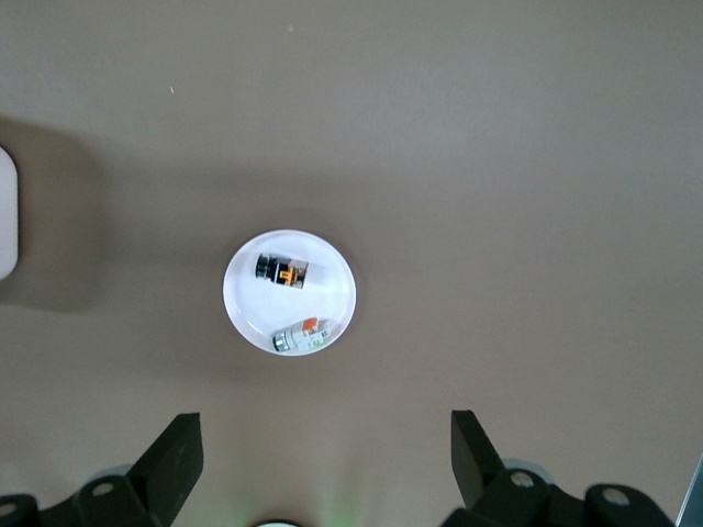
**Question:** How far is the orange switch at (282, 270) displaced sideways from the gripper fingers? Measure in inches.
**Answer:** left: 3.1 inches

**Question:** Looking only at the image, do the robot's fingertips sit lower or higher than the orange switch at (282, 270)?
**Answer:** lower

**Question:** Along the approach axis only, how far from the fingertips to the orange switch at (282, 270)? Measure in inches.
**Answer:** 15.9 inches

